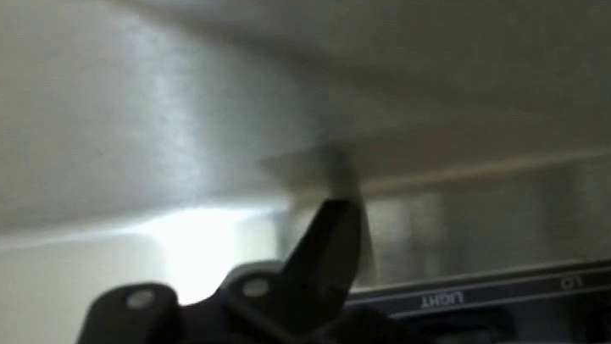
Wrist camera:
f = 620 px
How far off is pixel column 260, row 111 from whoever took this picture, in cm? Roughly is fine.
12 centimetres

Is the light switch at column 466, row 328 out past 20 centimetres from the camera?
no

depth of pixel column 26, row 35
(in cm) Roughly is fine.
10 centimetres

